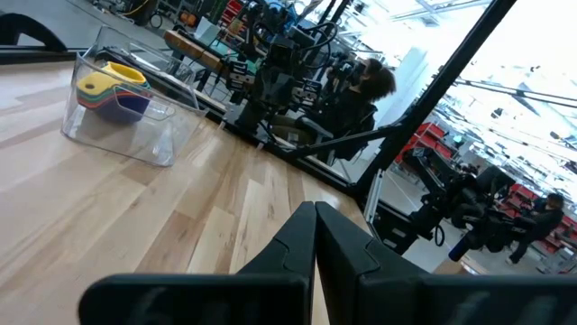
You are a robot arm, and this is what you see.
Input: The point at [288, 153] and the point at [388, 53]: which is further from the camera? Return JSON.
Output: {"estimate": "point at [388, 53]"}
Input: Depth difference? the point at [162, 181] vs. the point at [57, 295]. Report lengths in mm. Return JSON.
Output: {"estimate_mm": 190}
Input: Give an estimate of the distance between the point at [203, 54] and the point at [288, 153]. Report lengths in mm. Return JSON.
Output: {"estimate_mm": 1134}
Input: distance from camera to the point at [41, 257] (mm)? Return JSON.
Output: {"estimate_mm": 233}
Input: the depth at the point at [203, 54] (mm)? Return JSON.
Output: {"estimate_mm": 1621}
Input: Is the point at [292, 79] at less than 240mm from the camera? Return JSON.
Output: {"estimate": false}
